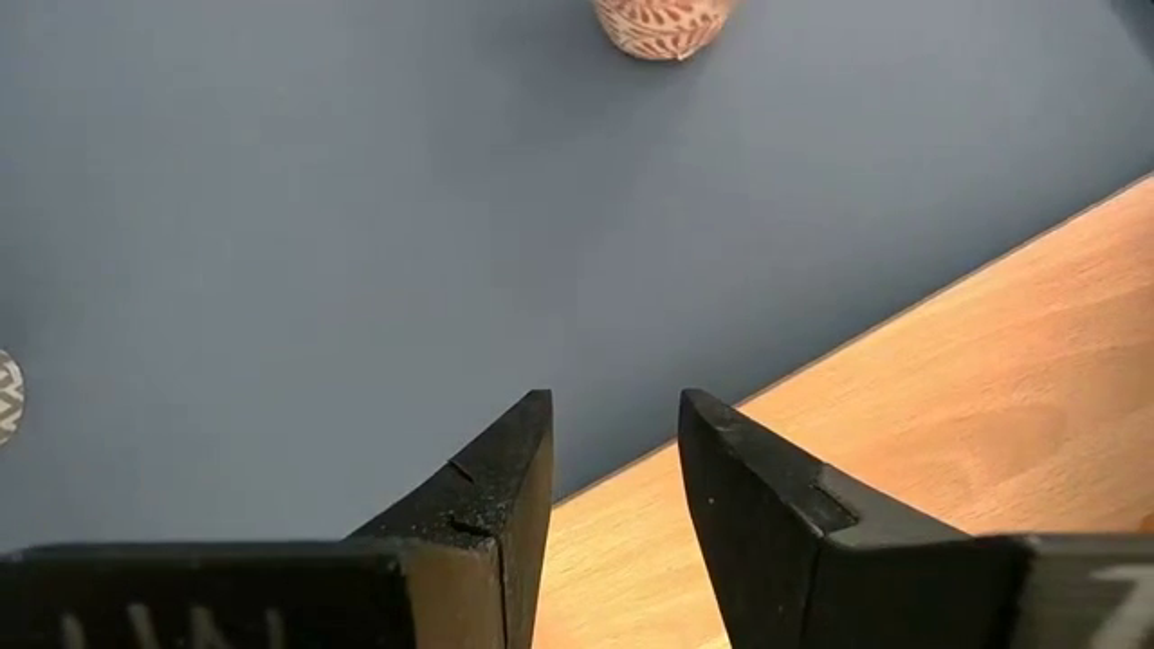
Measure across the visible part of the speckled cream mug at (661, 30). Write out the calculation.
True span ≈ 5.6 cm
Edges: (604, 30), (720, 30)
Span in pixels = 720 − 604 = 116 px
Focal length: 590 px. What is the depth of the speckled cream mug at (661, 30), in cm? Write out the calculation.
Distance from the camera = focal length × true span ÷ span in pixels = 590 × 5.6 ÷ 116 = 28.5 cm
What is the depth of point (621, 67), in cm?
29.9
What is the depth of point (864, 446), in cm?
22.6
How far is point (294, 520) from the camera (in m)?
0.295
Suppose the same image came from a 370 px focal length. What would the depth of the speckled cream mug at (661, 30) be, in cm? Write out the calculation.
Distance from the camera = focal length × true span ÷ span in pixels = 370 × 5.6 ÷ 116 = 17.9 cm
